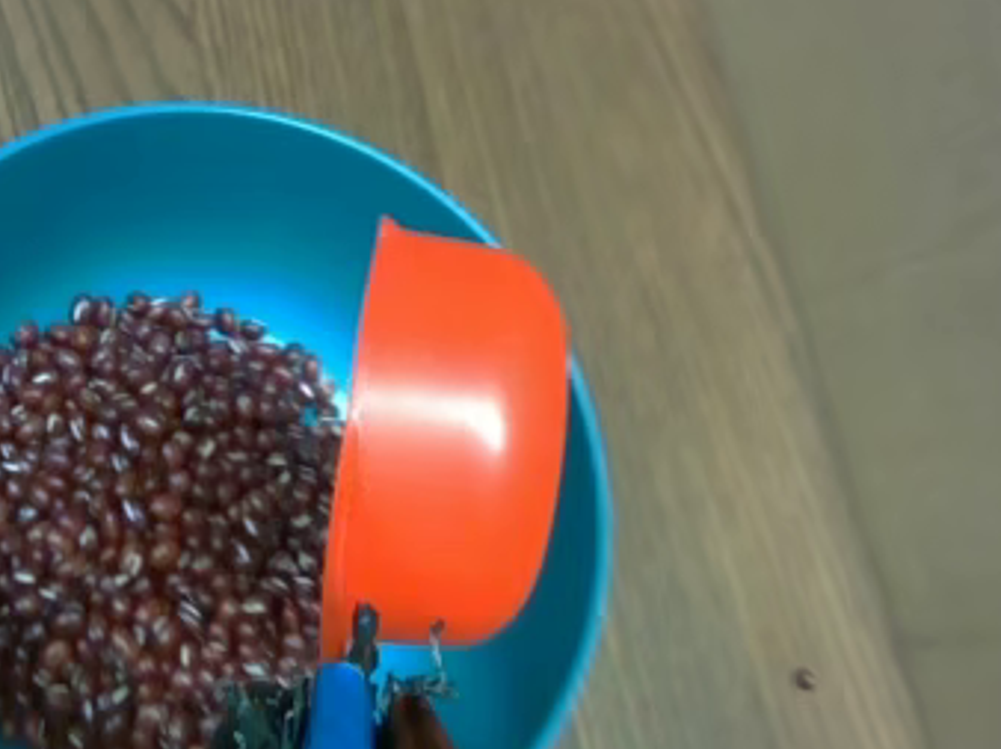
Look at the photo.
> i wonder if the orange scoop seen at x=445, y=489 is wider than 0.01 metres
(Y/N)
Y
